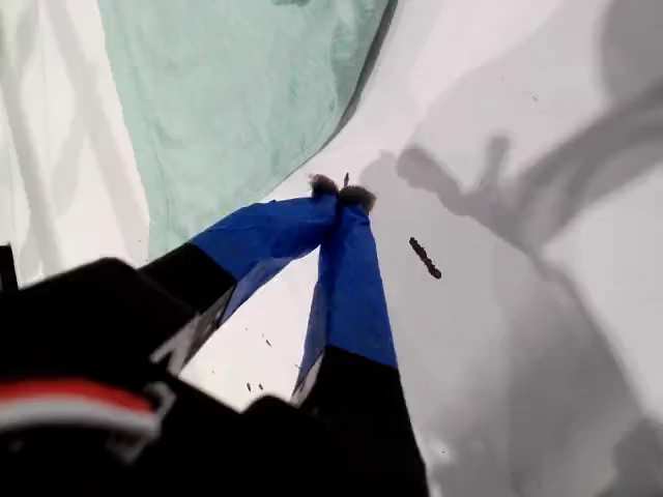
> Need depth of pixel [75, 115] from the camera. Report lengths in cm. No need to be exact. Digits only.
38
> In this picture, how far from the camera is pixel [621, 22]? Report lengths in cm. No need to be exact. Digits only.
13
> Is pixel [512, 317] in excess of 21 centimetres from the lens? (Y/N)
N
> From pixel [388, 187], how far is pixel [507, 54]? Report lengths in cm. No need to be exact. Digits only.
6
